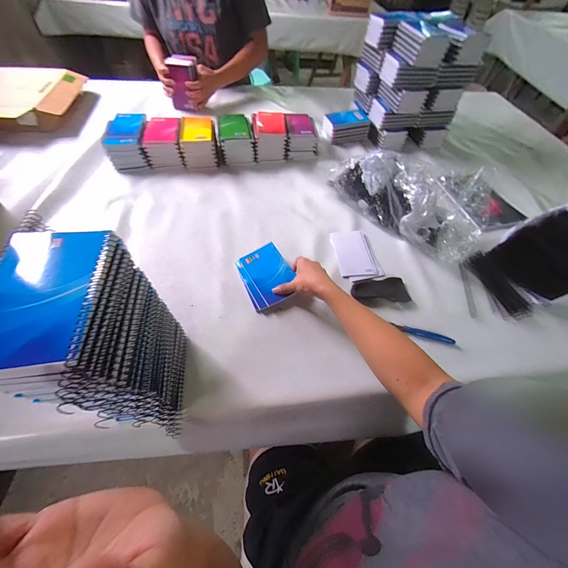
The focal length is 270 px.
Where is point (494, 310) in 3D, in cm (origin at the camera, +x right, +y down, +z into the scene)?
(42.6, 5.3, 53.7)

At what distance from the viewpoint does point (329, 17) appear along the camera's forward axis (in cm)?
175.3

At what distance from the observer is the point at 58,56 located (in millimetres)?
1741

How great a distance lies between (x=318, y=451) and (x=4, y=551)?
53.1cm

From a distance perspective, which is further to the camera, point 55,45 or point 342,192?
point 55,45

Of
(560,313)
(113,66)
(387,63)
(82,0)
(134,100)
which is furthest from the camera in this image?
(113,66)

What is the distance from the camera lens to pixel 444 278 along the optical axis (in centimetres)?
58.0

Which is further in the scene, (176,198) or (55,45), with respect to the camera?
(55,45)

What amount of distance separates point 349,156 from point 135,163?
0.638 meters

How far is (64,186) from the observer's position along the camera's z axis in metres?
0.665

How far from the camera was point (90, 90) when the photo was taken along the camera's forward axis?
89.6 centimetres

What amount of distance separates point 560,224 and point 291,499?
0.761 meters

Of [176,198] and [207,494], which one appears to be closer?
[176,198]

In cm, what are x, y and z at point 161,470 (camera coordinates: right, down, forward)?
(-46.2, 70.4, 100.3)

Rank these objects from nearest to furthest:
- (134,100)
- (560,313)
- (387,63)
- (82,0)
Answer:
(560,313) < (387,63) < (134,100) < (82,0)

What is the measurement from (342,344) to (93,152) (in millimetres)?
816

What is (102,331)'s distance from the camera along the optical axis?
0.222 meters

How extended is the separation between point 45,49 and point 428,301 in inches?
100.57

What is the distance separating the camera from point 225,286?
54.1 centimetres

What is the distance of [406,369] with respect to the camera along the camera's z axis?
0.332m

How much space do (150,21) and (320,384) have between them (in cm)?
125.7

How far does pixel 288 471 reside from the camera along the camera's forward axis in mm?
492

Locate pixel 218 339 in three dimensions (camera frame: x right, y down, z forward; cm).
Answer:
(-11.8, 10.0, 47.8)
